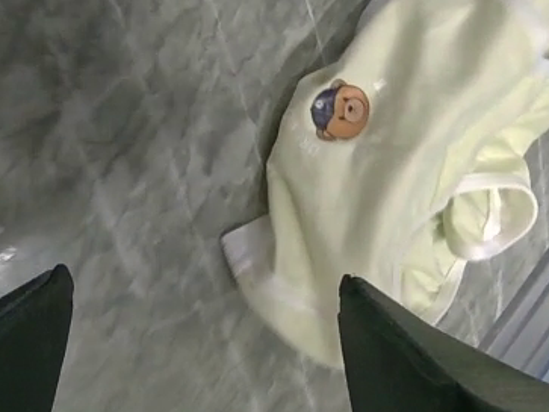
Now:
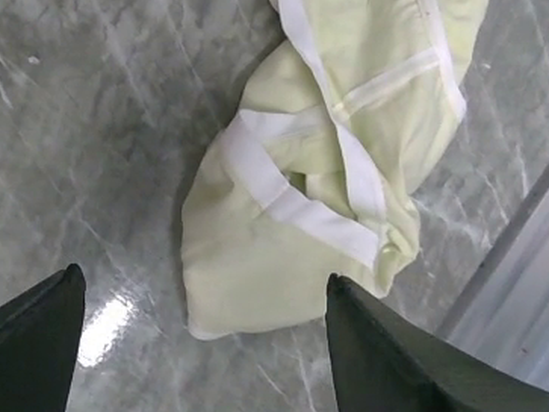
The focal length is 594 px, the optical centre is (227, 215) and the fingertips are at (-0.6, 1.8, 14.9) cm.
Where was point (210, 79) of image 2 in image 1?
[214, 234]
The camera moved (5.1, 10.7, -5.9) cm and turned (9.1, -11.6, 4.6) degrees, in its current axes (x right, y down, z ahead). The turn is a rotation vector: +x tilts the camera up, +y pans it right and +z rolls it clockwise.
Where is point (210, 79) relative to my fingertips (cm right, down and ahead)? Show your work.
Match in image 1: (214, 234)
Lens distortion: small
Corrected for the turn = (214, 234) rotated by (-9.1, 11.6, -4.6) degrees = (342, 327)
Parallax in y = 327 − 79 = 248 px
Pixels from centre = 327 − 215 = 112 px
Depth = (focal length × move down − pixels from centre × move ahead) / parallax = (594 × 10.7 − 112 × (-5.9)) / 248 = (6355.8 − (-660.8)) / 248 = 7016.6 / 248 = 28.3 cm
Right of the camera = (x − centre x) × depth / focal length = (210 − 227) × 28.3 / 594 = -0.8 cm
Down from the camera = (y − centre y) × depth / focal length = (79 − 215) × 28.3 / 594 = -6.5 cm
From the fingertips = (right, down, depth) − fingertips = (-0.8, -6.5, 28.3) − (-0.6, 1.8, 14.9) = (-0.2, -8.3, 13.4) cm
Between the fingers? no
